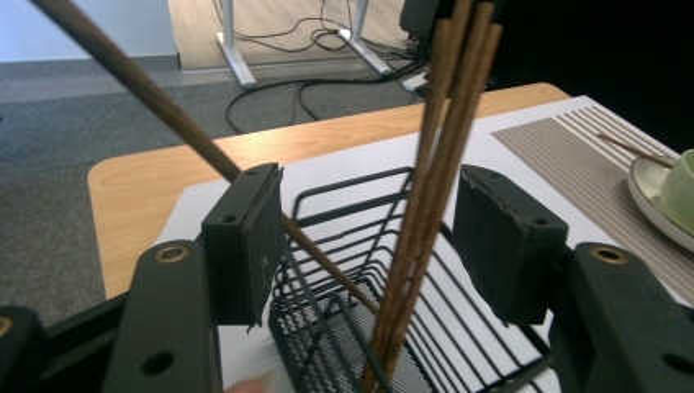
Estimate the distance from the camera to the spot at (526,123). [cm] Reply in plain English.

From the look of it, the spot at (526,123) is 54.0 cm from the camera.

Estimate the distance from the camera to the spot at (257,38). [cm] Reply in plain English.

From the look of it, the spot at (257,38) is 196.4 cm from the camera.

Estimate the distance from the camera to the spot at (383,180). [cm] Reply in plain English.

From the look of it, the spot at (383,180) is 39.0 cm from the camera.

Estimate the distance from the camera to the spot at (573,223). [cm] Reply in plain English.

From the look of it, the spot at (573,223) is 40.1 cm from the camera.

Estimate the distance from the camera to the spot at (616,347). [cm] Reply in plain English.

From the look of it, the spot at (616,347) is 5.2 cm from the camera.

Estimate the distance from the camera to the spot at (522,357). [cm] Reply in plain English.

From the look of it, the spot at (522,357) is 27.9 cm from the camera.

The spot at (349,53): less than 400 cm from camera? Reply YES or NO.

YES

